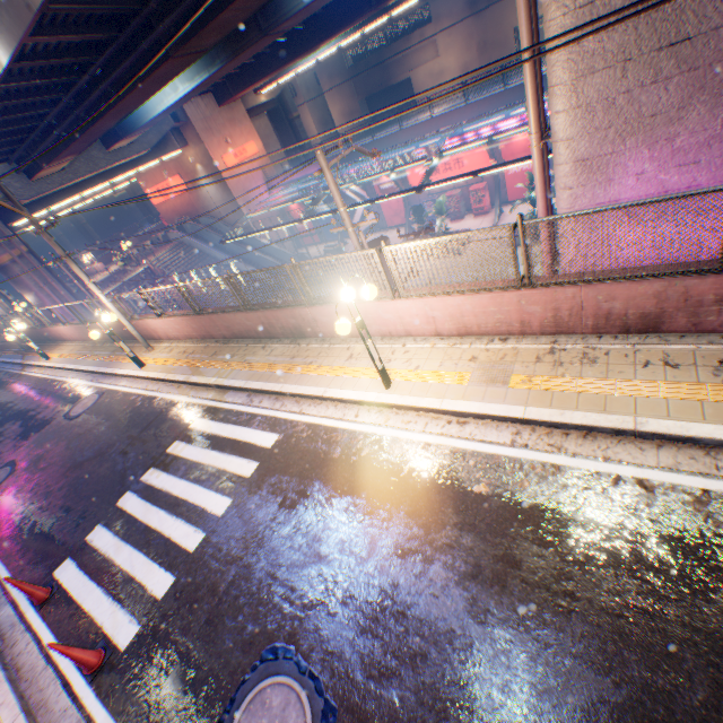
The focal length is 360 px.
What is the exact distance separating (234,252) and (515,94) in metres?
25.6

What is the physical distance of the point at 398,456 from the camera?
6.18 metres

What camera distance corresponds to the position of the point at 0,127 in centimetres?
1648

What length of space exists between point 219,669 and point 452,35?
51777 millimetres

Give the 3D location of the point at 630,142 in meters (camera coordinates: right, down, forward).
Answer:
(4.18, -3.39, 5.61)

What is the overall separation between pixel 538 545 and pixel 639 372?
3.06 m

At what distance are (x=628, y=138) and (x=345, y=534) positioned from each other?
24.5ft

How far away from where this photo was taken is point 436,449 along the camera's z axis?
6.00 meters

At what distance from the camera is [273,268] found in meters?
8.75

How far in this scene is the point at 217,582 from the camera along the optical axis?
223 inches

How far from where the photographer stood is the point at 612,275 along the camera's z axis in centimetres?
573

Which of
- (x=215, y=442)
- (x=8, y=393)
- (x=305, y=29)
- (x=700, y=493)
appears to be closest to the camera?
(x=700, y=493)

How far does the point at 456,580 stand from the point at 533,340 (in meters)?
4.33

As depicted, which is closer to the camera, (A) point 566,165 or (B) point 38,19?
(A) point 566,165

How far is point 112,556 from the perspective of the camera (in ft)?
22.9

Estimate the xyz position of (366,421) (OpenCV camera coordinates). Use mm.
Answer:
(100, 1186, 7094)

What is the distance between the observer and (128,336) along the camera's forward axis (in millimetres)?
16250

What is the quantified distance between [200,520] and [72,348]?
59.9 ft

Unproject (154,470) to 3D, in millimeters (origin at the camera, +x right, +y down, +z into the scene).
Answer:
(-4915, 2584, 8570)

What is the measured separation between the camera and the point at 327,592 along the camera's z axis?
16.1 feet

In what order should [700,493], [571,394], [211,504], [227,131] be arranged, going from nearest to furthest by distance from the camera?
[700,493]
[571,394]
[211,504]
[227,131]

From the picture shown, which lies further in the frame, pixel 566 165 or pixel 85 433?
pixel 85 433

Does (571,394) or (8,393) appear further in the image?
(8,393)
